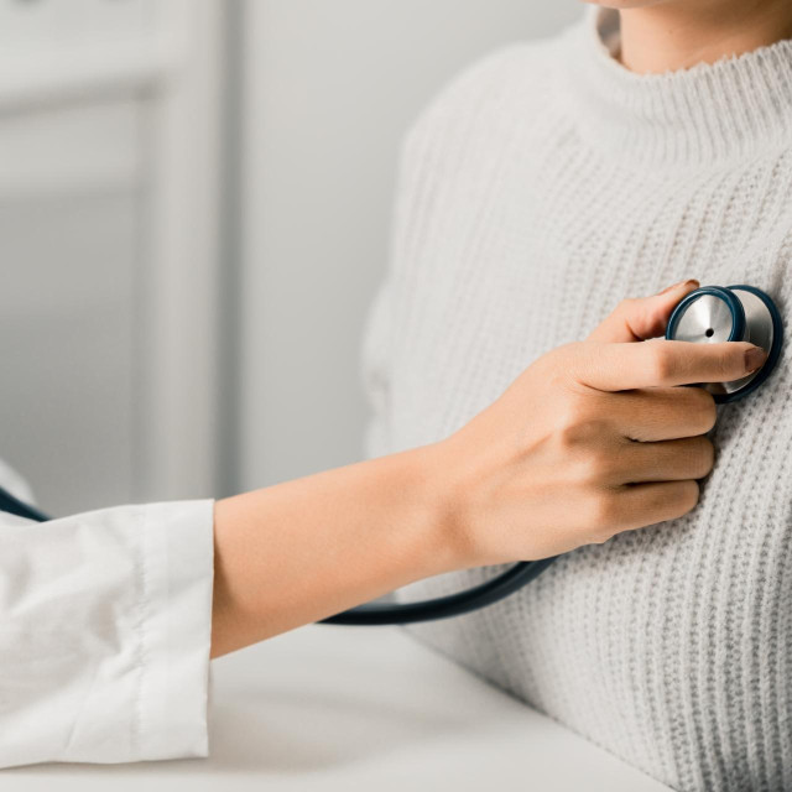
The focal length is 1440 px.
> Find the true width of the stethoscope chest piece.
Approximately 4.2 cm
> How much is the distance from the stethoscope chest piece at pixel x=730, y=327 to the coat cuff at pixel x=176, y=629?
Approximately 24.7 cm
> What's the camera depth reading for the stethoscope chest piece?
Approximately 53.1 cm
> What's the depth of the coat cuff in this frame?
Approximately 57.6 cm
